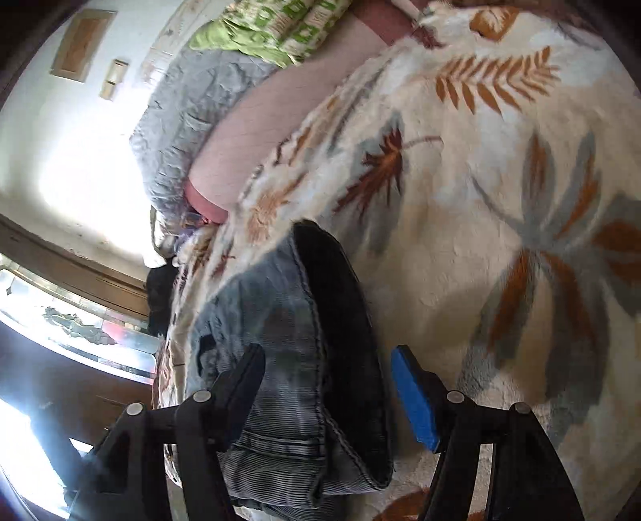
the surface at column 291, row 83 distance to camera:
40.1 cm
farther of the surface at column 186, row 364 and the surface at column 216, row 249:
the surface at column 216, row 249
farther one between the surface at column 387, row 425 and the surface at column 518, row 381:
the surface at column 387, row 425
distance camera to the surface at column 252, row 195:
49.9 cm
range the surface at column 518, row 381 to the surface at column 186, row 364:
57.1 cm
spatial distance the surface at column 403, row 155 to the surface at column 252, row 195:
39.5 cm
